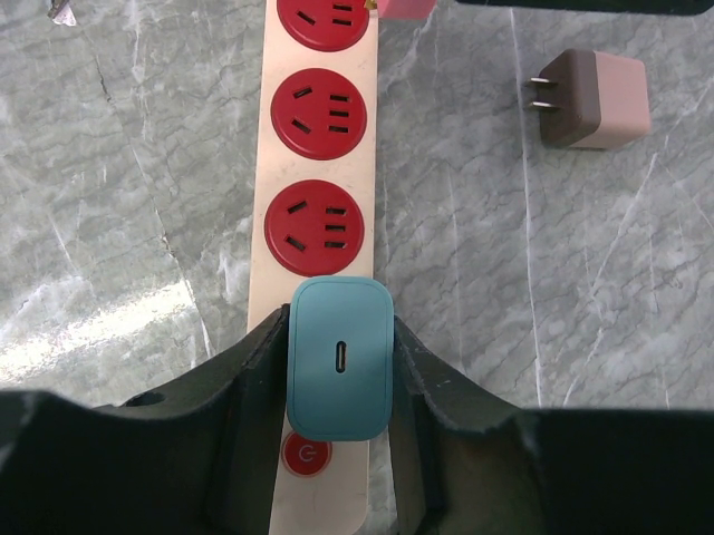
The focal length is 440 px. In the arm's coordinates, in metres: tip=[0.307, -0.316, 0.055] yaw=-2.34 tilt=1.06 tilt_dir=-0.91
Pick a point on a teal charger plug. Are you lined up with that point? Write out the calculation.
Teal charger plug: at (340, 346)
Spot straight below the gripper: (338, 322)
Offset right in the image ≈ -0.005 m
Offset up in the image ≈ -0.008 m
Image right, in the arm's axes = (cos(yaw), sin(yaw)) = (cos(-2.34), sin(-2.34)) = (-0.696, -0.718)
Image up, in the arm's axes = (-sin(yaw), cos(yaw)) = (0.718, -0.696)
Move = offset right · image right + offset up · image up = -0.005 · (-0.696, -0.718) + (-0.008) · (0.718, -0.696) = (-0.002, 0.009) m
New position = tip + move = (0.307, -0.316) + (-0.002, 0.009) = (0.305, -0.307) m
Length of the move = √((-0.002)² + 0.009²) = 0.009 m
Lined up (within 0.02 m)? 0.009 < 0.02, so yes
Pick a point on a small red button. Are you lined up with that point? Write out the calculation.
Small red button: at (306, 457)
Spot straight below the gripper: (338, 322)
Offset right in the image ≈ -0.009 m
Offset up in the image ≈ -0.046 m
Image right, in the arm's axes = (cos(yaw), sin(yaw)) = (cos(-2.34), sin(-2.34)) = (-0.696, -0.718)
Image up, in the arm's axes = (-sin(yaw), cos(yaw)) = (0.718, -0.696)
Move = offset right · image right + offset up · image up = -0.009 · (-0.696, -0.718) + (-0.046) · (0.718, -0.696) = (-0.027, 0.038) m
New position = tip + move = (0.307, -0.316) + (-0.027, 0.038) = (0.280, -0.278) m
Length of the move = √((-0.027)² + 0.038²) = 0.047 m
Lined up (within 0.02 m)? 0.047 ≥ 0.02, so no
